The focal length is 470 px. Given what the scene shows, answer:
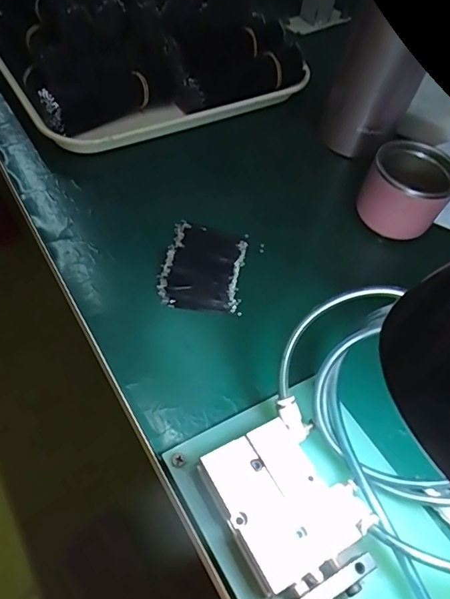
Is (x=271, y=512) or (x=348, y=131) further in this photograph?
(x=348, y=131)

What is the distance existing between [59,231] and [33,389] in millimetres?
778

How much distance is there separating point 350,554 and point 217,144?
399 mm

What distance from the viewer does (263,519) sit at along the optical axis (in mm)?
240

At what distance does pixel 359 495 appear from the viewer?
0.859 ft

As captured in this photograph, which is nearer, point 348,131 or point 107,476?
point 348,131

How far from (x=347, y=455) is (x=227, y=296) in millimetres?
139

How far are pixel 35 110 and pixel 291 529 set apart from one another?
435 mm

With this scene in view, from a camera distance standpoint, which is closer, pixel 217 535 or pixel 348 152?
pixel 217 535

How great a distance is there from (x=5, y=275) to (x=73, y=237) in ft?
3.578

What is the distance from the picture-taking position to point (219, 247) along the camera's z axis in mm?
377

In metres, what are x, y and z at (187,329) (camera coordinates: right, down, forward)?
(-0.028, 0.023, 0.342)

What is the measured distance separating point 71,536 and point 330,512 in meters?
0.810

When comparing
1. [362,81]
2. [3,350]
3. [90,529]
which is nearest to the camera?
[362,81]

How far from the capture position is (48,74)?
45.0cm

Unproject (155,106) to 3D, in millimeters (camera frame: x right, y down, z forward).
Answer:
(-74, -201, 493)

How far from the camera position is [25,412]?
1.037 metres

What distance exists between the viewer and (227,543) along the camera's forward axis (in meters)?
0.250

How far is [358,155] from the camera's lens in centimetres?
48.7

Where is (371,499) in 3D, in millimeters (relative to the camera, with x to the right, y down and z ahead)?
(81, 112, 263)

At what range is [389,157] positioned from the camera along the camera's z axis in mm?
412

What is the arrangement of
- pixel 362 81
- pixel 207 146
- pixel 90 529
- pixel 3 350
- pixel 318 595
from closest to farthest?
pixel 318 595 → pixel 362 81 → pixel 207 146 → pixel 90 529 → pixel 3 350

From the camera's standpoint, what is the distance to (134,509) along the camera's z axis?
0.891 meters
